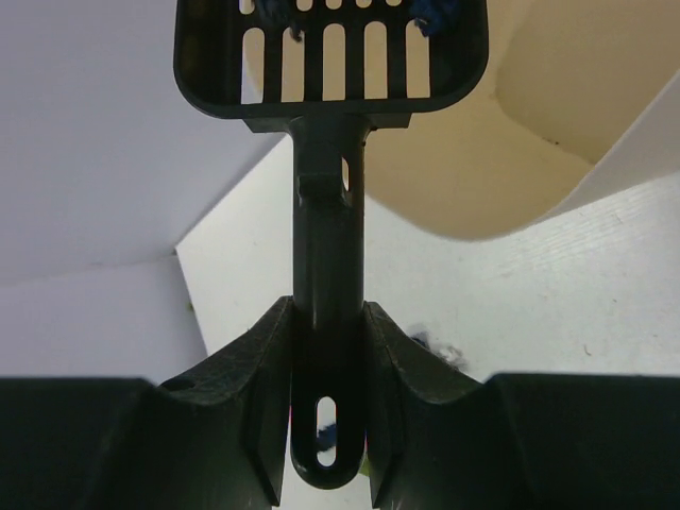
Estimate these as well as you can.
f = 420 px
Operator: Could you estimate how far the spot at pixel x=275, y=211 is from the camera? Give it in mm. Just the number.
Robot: 677
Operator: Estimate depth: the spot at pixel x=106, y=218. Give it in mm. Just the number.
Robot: 706
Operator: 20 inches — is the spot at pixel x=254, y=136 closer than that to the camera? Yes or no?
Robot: no
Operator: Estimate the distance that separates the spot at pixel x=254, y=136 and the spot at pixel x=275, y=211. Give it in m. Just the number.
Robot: 0.124
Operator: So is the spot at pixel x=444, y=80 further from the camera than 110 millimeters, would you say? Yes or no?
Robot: yes
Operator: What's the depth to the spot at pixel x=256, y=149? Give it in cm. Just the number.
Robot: 66.0
